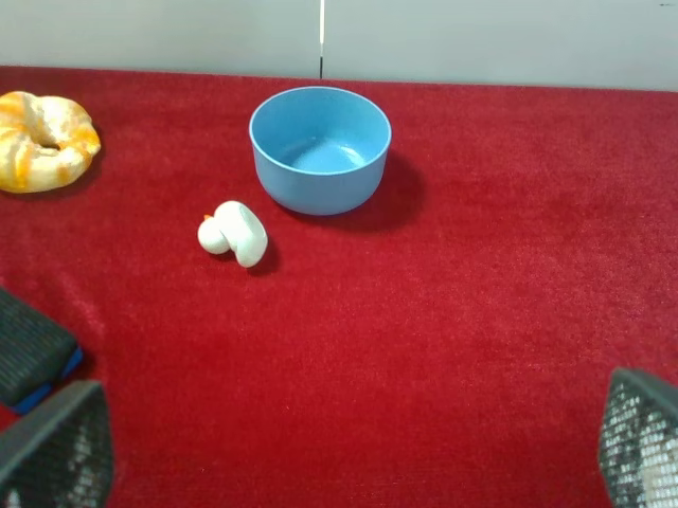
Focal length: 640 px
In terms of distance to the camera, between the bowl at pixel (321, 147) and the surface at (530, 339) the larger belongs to the bowl at pixel (321, 147).
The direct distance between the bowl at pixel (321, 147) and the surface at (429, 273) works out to 169 millimeters.
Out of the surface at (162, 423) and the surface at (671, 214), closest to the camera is the surface at (162, 423).
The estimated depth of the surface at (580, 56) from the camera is 679 millimeters.
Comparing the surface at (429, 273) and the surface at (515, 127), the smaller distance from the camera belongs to the surface at (429, 273).
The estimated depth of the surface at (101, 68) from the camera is 672 millimeters.
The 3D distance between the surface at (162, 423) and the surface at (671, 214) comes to 448 millimeters.
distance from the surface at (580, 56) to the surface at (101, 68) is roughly 502 millimeters
